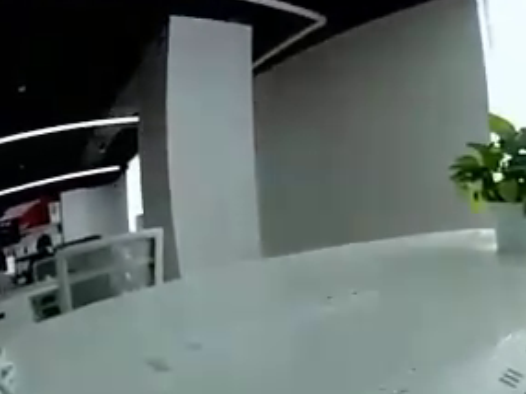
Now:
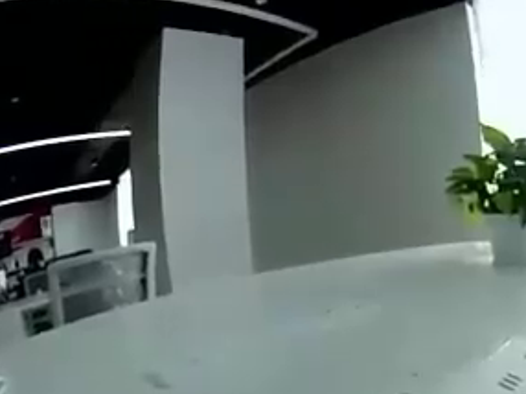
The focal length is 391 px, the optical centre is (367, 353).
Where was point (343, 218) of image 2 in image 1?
[351, 203]
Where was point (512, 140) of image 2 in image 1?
[517, 129]
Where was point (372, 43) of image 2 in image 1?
[381, 30]
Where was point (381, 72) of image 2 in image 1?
[390, 59]
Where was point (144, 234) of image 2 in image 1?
[152, 220]
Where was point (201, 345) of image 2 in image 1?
[202, 330]
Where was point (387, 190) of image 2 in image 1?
[395, 176]
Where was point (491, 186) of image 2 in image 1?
[497, 175]
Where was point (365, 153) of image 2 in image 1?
[373, 139]
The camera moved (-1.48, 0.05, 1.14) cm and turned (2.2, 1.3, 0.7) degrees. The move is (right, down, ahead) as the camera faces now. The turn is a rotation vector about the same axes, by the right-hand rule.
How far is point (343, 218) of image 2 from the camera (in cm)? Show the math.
Match in image 1: (351, 203)
Lens distortion: too large to triangulate
Depth by eye ≈ 293.9 cm
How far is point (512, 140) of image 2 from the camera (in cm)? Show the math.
Match in image 1: (517, 129)
Lens distortion: too large to triangulate
Depth by eye ≈ 86.0 cm
